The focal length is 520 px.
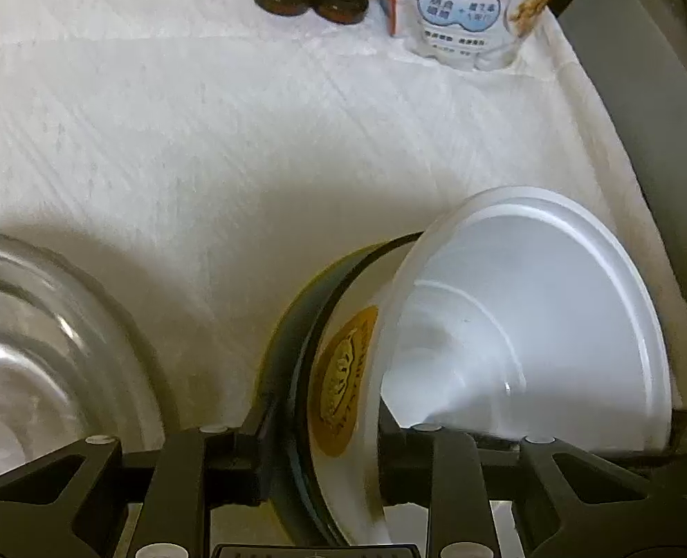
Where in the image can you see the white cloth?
(173, 135)

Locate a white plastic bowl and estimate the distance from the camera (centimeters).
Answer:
(533, 323), 20.3 centimeters

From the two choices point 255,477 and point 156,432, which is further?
point 156,432

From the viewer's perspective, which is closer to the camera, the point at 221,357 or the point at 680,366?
the point at 221,357

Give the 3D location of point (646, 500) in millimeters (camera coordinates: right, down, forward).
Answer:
(49, 35, 67)

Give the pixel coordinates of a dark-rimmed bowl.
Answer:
(304, 328)

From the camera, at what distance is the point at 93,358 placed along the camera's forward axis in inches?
6.73

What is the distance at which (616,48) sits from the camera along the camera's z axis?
346mm

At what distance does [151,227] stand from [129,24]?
0.481 feet

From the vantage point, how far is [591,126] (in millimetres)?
363

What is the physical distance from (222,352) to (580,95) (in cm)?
33.6

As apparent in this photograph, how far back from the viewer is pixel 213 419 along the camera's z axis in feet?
0.727

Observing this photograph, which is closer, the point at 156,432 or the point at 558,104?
the point at 156,432

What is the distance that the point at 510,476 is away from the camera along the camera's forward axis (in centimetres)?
9.0

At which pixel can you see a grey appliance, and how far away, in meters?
(679,135), 0.307 meters

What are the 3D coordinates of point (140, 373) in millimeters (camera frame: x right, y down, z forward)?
(-68, 32, 164)

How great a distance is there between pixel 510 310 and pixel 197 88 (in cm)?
21.2

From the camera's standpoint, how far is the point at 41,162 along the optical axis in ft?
0.763

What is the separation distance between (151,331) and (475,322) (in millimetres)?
143

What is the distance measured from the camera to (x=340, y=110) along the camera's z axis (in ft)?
1.022

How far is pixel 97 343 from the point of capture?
0.166 m
